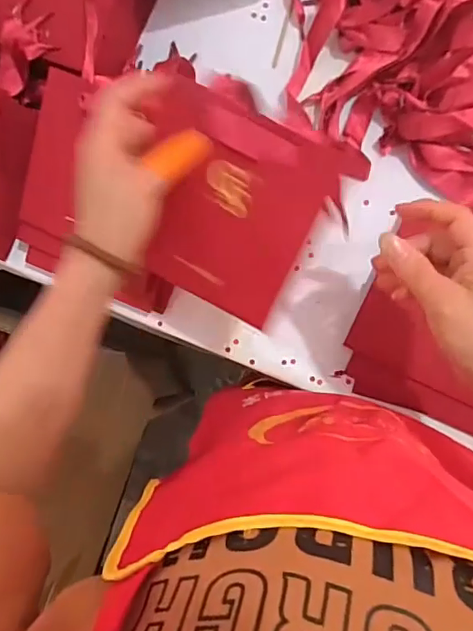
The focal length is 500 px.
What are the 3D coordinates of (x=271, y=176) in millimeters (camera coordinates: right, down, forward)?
(23, -93, 332)

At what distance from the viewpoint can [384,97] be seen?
456mm

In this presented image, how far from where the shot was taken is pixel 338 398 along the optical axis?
42.1 cm

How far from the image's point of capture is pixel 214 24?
0.496 meters

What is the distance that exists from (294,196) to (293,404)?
17.7cm

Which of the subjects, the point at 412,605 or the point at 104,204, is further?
the point at 104,204

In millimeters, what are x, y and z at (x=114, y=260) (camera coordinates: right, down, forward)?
(-79, -36, 323)

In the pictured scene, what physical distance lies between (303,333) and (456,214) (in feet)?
0.625

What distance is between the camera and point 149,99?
325 mm

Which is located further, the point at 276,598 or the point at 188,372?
the point at 188,372

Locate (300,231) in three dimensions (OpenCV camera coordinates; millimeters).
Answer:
(44, -58, 344)

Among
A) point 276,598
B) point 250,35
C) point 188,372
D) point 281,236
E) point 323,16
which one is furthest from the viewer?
point 188,372

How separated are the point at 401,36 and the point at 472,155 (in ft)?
0.406

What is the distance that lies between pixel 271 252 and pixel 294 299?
119 mm

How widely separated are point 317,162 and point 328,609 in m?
0.255

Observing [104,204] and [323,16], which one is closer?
[104,204]

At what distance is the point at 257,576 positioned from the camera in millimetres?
167

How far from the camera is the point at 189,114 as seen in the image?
13.02 inches

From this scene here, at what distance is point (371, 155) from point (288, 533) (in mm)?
380

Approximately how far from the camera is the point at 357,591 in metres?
0.164

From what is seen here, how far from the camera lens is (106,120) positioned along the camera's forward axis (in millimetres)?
314

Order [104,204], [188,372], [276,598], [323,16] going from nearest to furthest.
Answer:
[276,598]
[104,204]
[323,16]
[188,372]

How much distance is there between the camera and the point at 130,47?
1.615 ft
